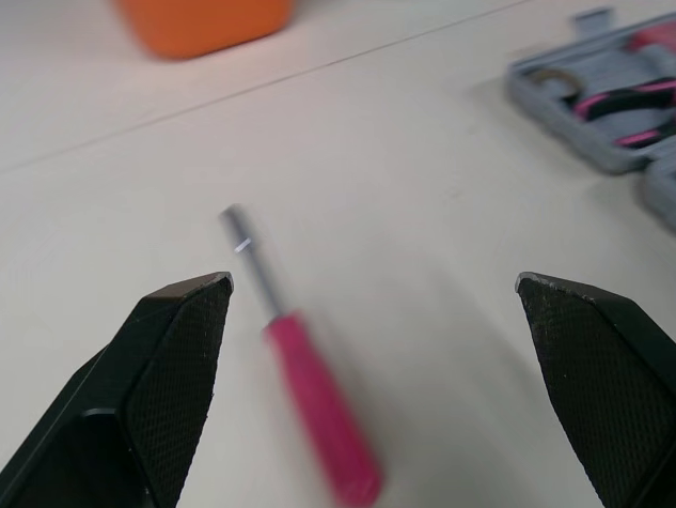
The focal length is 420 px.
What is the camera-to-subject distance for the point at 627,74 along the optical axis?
31.8 cm

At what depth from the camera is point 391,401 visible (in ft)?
0.607

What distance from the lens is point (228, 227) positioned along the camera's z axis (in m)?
0.255

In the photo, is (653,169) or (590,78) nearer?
(653,169)

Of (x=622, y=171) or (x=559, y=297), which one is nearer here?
(x=559, y=297)

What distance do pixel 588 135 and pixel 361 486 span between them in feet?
0.825

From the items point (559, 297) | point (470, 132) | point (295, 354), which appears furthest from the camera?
point (470, 132)

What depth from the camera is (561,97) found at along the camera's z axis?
30.3 cm

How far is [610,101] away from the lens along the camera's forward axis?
0.949ft

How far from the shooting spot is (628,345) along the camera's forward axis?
65mm

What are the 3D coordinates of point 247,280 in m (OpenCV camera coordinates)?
(-0.049, 0.014, 0.229)

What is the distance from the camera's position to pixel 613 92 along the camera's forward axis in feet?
0.965

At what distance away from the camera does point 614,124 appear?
28.3cm

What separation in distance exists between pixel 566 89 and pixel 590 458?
31.3 centimetres

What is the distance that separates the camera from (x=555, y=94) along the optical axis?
0.309 metres

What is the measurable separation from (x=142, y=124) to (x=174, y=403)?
12.78 inches

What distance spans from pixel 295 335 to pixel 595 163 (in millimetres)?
221

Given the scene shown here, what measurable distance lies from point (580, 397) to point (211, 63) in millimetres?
407

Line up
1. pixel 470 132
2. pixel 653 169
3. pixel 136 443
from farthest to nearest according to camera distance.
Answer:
pixel 470 132, pixel 653 169, pixel 136 443

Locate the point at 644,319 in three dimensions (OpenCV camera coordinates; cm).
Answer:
(5.1, 1.1, 6.9)

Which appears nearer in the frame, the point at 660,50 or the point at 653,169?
the point at 653,169

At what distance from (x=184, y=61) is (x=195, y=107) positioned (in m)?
0.082

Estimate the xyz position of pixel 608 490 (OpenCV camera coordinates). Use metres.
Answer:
(0.044, 0.039, 0.068)
